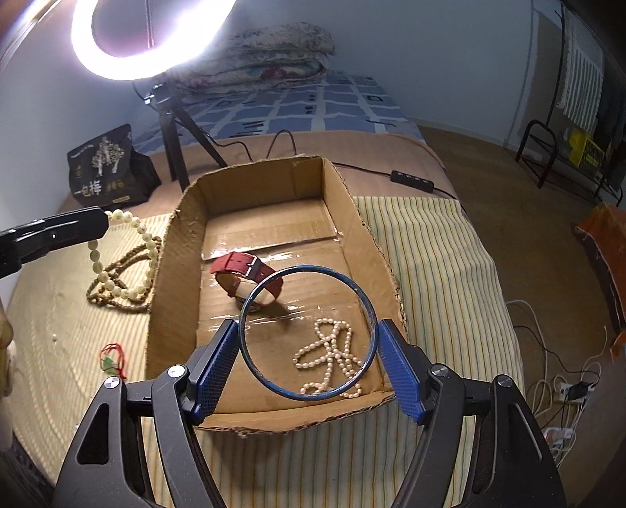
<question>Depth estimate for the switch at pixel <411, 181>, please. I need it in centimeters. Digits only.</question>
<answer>32.6</answer>
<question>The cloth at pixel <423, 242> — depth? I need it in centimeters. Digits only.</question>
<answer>25.3</answer>
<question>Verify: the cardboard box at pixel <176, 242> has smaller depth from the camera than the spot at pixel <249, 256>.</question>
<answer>No</answer>
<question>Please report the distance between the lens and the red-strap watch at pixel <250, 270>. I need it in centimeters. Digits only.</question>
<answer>17.5</answer>
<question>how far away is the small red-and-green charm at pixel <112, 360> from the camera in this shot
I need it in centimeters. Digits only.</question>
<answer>18.1</answer>
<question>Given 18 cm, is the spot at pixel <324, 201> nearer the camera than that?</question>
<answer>No</answer>
